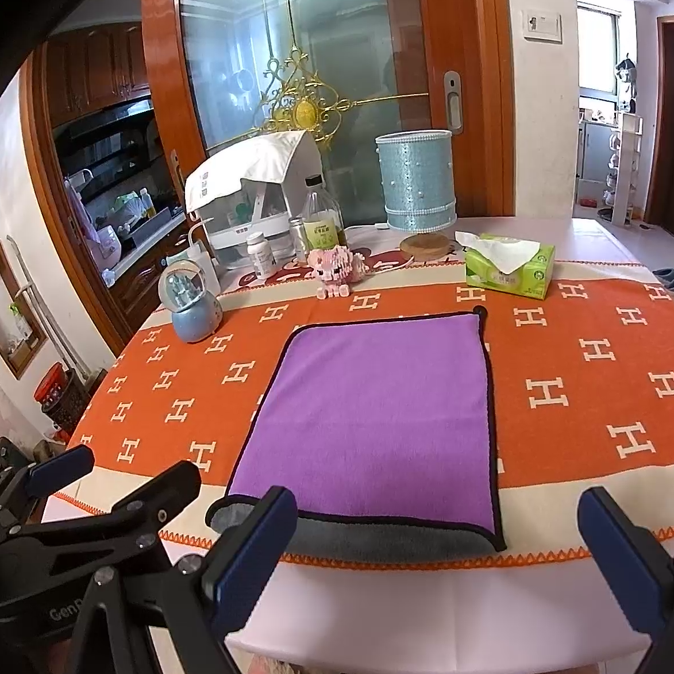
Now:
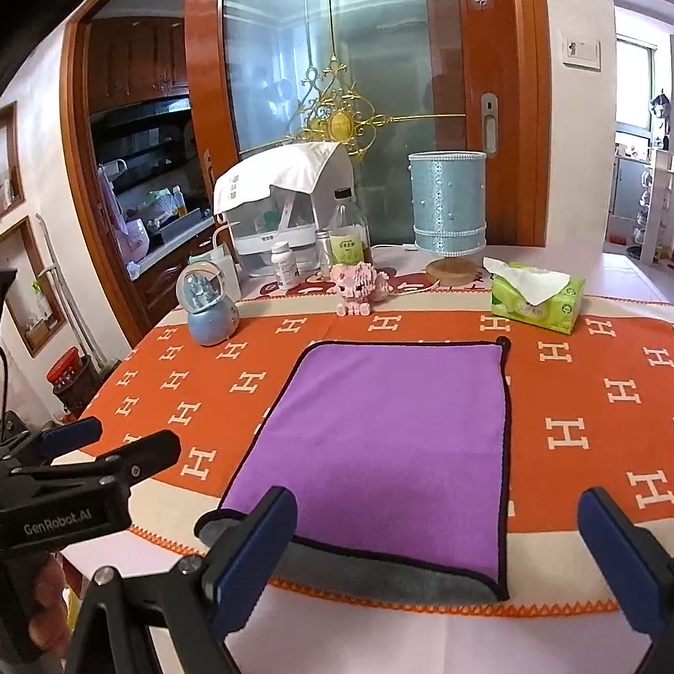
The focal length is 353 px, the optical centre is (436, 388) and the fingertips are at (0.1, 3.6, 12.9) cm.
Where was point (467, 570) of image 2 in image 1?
[465, 524]
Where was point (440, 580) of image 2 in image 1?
[441, 536]
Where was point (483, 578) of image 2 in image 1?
[481, 531]
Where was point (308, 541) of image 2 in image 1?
[315, 515]
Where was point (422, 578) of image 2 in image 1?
[424, 536]
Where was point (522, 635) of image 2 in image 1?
[523, 583]
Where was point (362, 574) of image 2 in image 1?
[368, 539]
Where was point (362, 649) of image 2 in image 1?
[377, 611]
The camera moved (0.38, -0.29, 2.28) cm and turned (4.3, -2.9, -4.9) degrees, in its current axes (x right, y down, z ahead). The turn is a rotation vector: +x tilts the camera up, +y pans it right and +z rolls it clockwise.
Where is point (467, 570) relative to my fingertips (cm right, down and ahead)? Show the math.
Match in image 1: (465, 524)
Lens distortion: too large to triangulate
Estimated depth ≈ 25.1 cm
Right of the camera ≈ 2.4 cm
Down from the camera ≈ 14.4 cm
Offset = (right, down, depth) - fingertips = (2.4, 14.4, 25.1) - (0.1, 3.6, 12.9) = (2.3, 10.8, 12.2) cm
Between the fingers? no
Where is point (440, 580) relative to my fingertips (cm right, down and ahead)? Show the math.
Match in image 1: (441, 536)
Lens distortion: too large to triangulate
Estimated depth ≈ 24.2 cm
Right of the camera ≈ 0.3 cm
Down from the camera ≈ 14.8 cm
Offset = (right, down, depth) - fingertips = (0.3, 14.8, 24.2) - (0.1, 3.6, 12.9) = (0.2, 11.2, 11.3) cm
Between the fingers? no
